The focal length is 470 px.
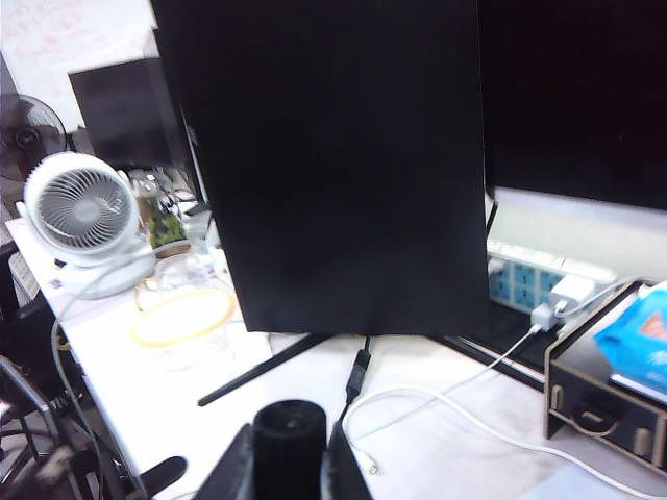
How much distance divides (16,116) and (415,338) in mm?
2620

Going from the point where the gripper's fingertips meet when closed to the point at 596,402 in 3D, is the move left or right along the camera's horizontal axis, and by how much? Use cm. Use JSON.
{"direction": "right", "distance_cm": 25.3}

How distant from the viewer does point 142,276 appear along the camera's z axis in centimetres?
106.9

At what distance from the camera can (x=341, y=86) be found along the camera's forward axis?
521 mm

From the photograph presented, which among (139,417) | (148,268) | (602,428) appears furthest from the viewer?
(148,268)

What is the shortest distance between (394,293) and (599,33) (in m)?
0.364

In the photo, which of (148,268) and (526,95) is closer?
(526,95)

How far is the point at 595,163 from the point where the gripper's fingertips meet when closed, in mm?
442

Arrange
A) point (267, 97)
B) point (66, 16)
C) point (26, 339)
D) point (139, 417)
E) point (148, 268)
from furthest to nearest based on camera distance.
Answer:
1. point (66, 16)
2. point (26, 339)
3. point (148, 268)
4. point (139, 417)
5. point (267, 97)

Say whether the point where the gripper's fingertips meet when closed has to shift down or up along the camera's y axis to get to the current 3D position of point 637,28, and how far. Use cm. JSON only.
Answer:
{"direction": "up", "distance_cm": 21.4}

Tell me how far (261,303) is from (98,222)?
1.754ft

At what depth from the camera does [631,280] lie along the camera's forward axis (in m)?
0.566

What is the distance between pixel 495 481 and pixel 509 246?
385 millimetres

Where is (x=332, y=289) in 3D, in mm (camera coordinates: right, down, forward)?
(-9, 56, 654)

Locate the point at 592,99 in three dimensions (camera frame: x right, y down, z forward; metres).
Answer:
(0.226, -0.133, 0.425)

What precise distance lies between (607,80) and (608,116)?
3.0 centimetres

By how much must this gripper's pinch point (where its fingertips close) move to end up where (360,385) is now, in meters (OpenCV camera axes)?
(0.036, 0.147, 0.539)

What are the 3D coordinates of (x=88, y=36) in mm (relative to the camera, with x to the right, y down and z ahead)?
(-1477, -1244, 2794)

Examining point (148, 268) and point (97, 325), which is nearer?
point (97, 325)

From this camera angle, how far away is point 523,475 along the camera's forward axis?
0.485 metres

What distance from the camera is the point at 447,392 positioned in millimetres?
611

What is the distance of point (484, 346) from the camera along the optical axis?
0.680m

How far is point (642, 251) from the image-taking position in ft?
1.954

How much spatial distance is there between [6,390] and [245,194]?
3.041ft

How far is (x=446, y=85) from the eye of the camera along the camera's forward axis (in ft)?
1.616

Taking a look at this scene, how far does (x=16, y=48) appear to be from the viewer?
257.8 centimetres

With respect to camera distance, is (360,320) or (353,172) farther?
(360,320)
